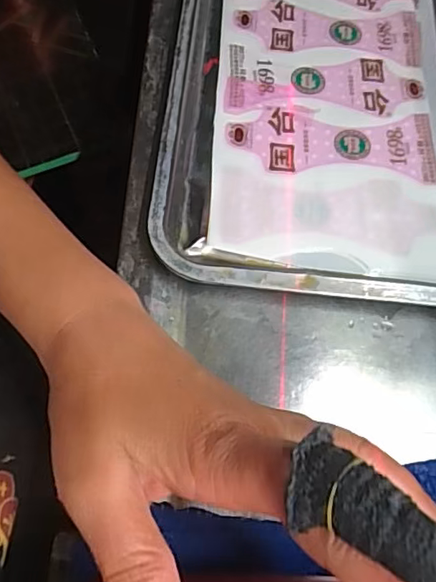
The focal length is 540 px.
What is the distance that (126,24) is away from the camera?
45.84 inches

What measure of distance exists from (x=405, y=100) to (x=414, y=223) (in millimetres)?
111

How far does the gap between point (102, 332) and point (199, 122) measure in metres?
0.21

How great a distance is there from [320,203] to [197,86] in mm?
127

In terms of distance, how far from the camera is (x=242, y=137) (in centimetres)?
37.7

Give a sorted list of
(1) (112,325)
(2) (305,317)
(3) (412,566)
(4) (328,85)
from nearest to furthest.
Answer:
(3) (412,566)
(1) (112,325)
(2) (305,317)
(4) (328,85)

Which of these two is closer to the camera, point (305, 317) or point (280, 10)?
point (305, 317)

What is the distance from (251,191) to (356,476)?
0.24m

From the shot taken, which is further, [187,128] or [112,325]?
[187,128]

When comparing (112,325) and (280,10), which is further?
(280,10)

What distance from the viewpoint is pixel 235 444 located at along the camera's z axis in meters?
0.18

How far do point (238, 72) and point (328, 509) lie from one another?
0.34m

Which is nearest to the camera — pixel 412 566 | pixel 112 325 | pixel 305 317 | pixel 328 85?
pixel 412 566

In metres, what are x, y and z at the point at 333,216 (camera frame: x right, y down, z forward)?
(0.078, -0.051, 0.357)

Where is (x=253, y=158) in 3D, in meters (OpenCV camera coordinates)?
(0.025, -0.095, 0.371)

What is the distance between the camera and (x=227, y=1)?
1.402 feet

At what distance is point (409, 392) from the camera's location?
1.060 feet

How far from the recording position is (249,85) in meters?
0.39

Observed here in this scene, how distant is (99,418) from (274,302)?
16.5 cm

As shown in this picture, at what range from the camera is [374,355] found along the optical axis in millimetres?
330

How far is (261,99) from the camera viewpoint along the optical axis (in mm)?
389

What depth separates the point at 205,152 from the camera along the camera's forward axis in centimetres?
36.8

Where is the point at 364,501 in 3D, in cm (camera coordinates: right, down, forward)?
(4.0, 5.6, 15.0)
